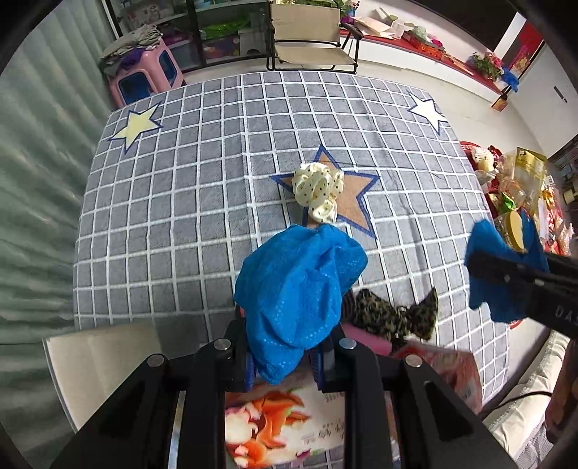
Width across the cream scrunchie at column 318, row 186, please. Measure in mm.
A grasp on the cream scrunchie at column 318, row 186 requires a jaw opening of about 57 millimeters.
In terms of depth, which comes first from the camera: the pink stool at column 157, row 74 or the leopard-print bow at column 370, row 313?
Of the pink stool at column 157, row 74 and the leopard-print bow at column 370, row 313, the lower depth value goes to the leopard-print bow.
